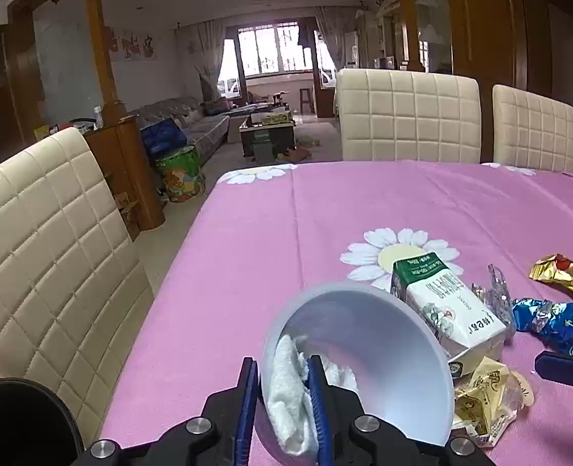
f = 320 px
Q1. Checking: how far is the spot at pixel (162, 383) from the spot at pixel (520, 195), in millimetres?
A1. 614 millimetres

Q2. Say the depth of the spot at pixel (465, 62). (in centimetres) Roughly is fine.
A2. 156 centimetres

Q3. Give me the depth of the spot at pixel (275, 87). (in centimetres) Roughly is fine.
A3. 545 centimetres

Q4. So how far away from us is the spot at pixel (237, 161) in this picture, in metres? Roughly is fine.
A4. 3.42 metres

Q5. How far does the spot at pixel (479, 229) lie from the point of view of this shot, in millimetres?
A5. 364 millimetres

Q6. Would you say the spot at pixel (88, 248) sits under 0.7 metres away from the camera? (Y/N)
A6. Y

